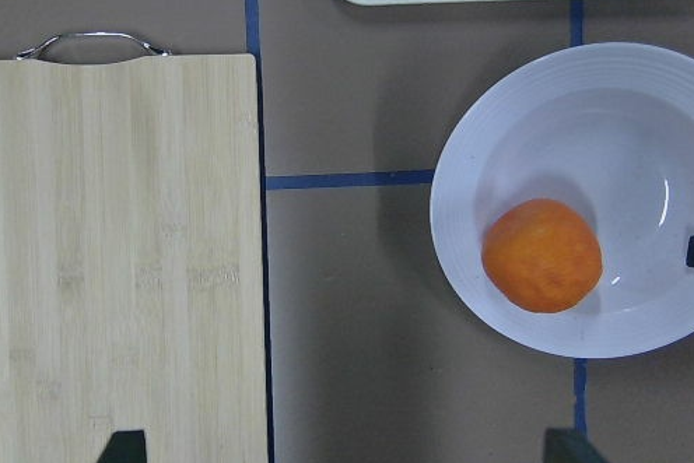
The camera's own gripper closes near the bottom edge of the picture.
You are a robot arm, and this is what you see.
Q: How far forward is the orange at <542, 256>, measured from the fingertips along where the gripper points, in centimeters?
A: About 27.8 cm.
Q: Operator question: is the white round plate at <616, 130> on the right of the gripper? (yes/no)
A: yes
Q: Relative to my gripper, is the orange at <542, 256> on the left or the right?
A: That's right.
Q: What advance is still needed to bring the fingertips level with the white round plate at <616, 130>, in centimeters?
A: Close to 32.5 cm.
